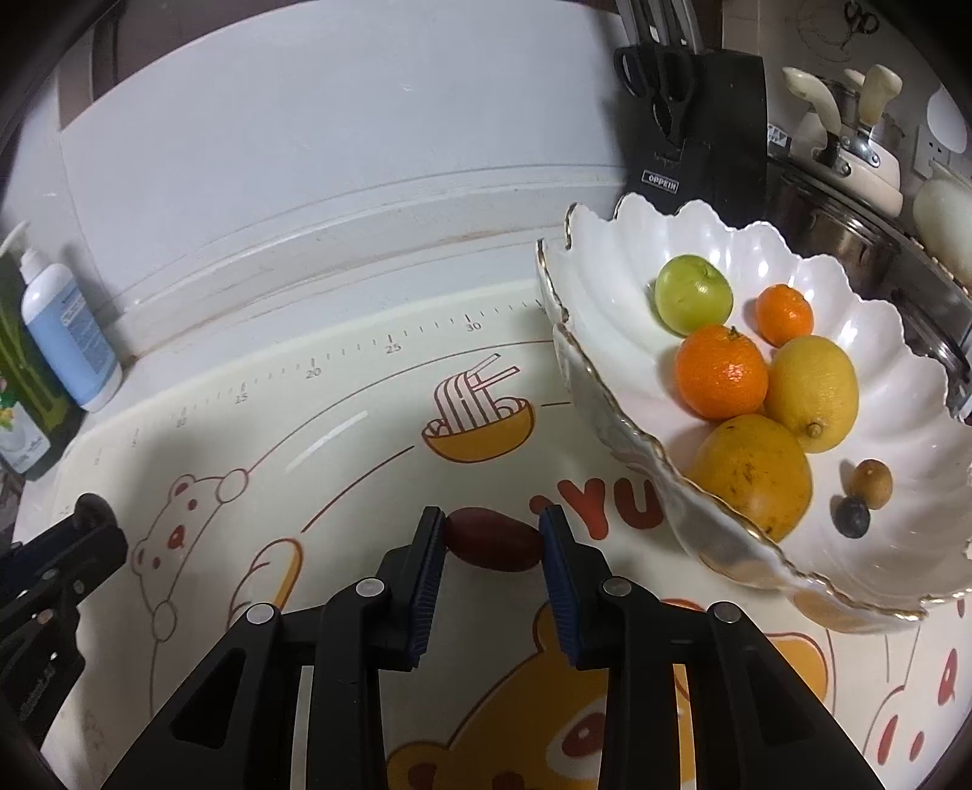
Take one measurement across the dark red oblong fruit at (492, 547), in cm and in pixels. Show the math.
Physical size: about 1.9 cm
Endpoints: (487, 568), (501, 512)
Size in pixels = sqrt((501 - 487)^2 + (568 - 512)^2) = 58 px
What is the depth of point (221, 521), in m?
0.136
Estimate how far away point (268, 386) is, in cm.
19.3
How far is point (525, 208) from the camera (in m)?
0.312
